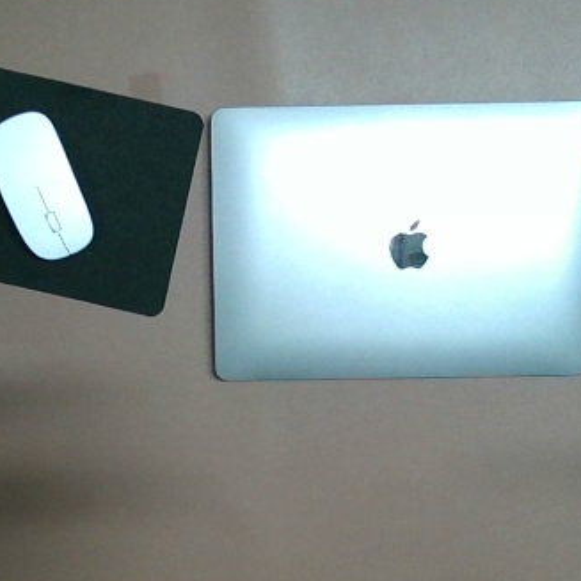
Q1. Which direction, left or right in the image, do you nudge the white mouse to move it farther from the laptop?
A1. Left

Q2. From the camera's view, which side of the laptop faces away from the white mouse, left or right, so a sideways reach there won't hit the white mouse?
A2. Right

Q3. Two boxes are each made to snugly fit one item, the laptop or the white mouse. Which box is made for the laptop, the smaller box or the bigger box?
A3. The bigger box

